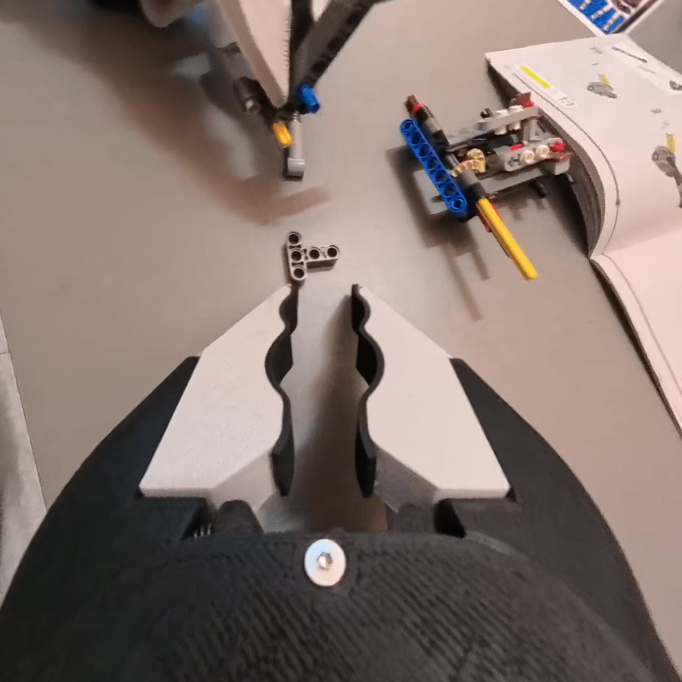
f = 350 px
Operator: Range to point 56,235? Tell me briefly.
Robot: The camera sees point 56,235 at a depth of 14.0 centimetres.
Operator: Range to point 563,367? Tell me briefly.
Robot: The camera sees point 563,367 at a depth of 17.1 centimetres.
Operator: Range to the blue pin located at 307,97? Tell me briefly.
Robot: The camera sees the blue pin located at 307,97 at a depth of 11.0 centimetres.
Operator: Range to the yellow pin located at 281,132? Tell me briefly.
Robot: The camera sees the yellow pin located at 281,132 at a depth of 12.1 centimetres.
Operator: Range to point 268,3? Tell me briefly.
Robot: The camera sees point 268,3 at a depth of 9.7 centimetres.
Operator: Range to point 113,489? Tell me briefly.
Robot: The camera sees point 113,489 at a depth of 6.2 centimetres.
